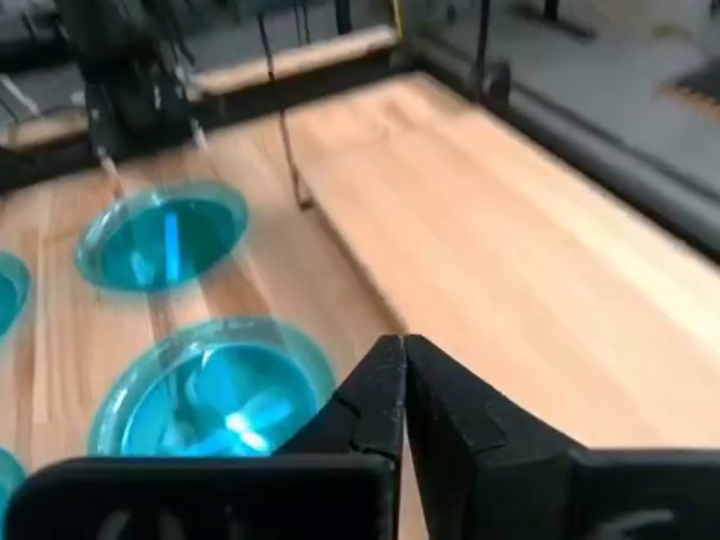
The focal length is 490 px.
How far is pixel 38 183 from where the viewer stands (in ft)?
1.75

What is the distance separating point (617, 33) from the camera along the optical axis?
2769 mm

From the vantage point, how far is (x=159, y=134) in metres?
0.56

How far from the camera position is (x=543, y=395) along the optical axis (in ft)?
0.87

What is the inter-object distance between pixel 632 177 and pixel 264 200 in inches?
13.49

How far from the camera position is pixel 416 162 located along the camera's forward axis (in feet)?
1.42

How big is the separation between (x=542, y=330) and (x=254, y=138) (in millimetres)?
409

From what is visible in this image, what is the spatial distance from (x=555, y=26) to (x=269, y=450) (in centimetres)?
332.9

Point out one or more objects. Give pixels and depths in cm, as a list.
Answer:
- shelf board [546,225]: 36.4 cm

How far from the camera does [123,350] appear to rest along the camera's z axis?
0.36m

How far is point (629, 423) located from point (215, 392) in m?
0.25

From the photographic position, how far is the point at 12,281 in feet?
1.37

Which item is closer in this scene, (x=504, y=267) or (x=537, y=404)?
(x=537, y=404)

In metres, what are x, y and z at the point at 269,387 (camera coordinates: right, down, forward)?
(-0.061, 0.079, 0.328)

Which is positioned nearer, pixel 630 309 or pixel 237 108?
pixel 630 309

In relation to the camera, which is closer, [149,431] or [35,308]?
[149,431]

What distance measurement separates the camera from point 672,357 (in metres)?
0.28

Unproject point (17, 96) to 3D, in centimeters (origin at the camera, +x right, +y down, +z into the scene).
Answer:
(-50.9, -25.7, 71.5)
